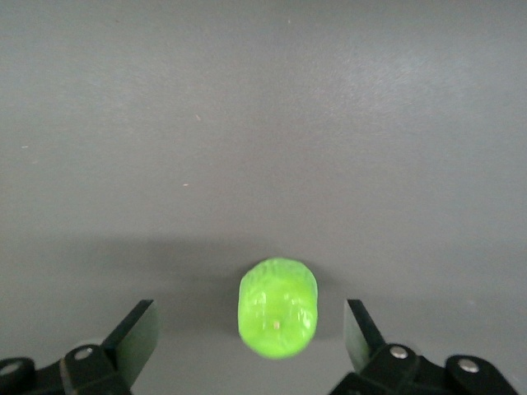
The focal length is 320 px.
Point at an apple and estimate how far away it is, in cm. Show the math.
Position in the image: (277, 307)
Opposite edges: (277, 257), (277, 359)
Span in the image = 359 − 257 = 102 px
Physical span ≈ 8.0 cm
Depth = focal length × physical span ÷ span in the image = 320 × 8.0 ÷ 102 = 25.1 cm
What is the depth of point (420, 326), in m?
0.30
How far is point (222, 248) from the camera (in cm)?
30.3
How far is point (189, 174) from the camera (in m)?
0.30
